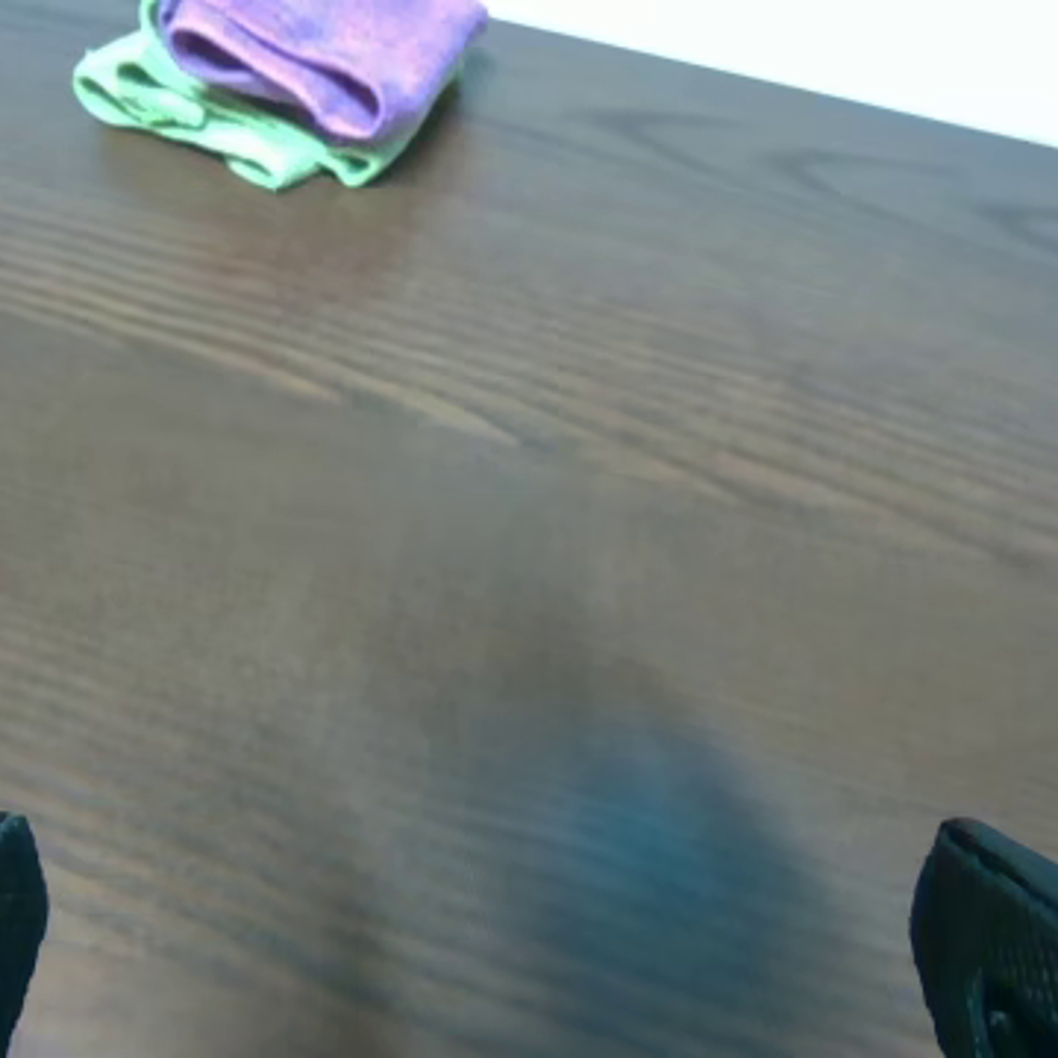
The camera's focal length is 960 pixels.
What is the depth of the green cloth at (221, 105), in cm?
40.4
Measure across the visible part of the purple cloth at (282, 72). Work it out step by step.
True size ≈ 11.2 cm
Edge pixels: (189, 72), (451, 72)
Apparent size = 451 - 189 = 262 px
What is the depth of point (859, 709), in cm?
26.5
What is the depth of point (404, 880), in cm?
21.7
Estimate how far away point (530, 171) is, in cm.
43.6
